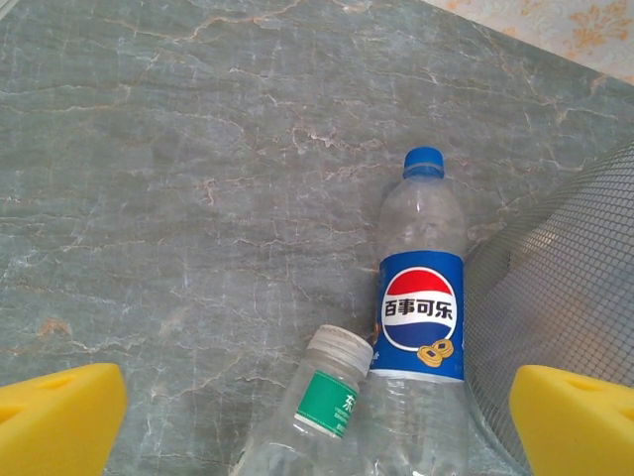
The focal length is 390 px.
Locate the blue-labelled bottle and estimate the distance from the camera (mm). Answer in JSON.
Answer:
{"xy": [420, 317], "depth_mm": 237}

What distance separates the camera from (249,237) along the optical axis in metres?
0.298

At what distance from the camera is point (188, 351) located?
0.264 metres

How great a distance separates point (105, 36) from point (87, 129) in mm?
97

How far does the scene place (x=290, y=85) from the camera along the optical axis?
35.3cm

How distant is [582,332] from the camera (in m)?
0.181

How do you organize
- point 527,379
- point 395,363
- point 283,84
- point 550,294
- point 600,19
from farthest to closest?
point 600,19 > point 283,84 > point 395,363 > point 550,294 > point 527,379

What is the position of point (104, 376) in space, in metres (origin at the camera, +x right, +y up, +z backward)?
(-0.046, -0.031, -0.086)

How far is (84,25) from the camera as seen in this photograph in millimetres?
339

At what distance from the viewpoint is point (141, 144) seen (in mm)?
309

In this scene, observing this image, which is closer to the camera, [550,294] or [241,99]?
[550,294]

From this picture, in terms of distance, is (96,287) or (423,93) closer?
(96,287)

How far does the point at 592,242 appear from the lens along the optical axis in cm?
18.3

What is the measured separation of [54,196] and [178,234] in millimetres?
95

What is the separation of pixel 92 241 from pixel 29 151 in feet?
0.297

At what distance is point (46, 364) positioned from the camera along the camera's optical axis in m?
0.247

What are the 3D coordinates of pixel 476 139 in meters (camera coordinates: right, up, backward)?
(0.155, 0.094, -0.366)

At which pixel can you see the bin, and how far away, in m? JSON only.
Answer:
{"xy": [565, 288], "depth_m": 0.195}

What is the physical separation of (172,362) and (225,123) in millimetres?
194
